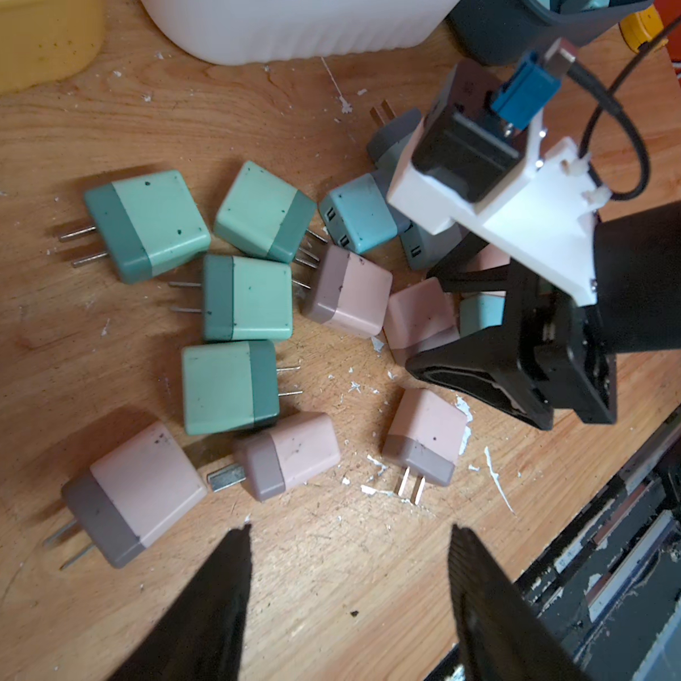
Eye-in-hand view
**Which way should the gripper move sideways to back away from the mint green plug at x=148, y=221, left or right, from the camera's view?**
Right

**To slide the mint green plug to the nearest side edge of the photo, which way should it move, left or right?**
Left

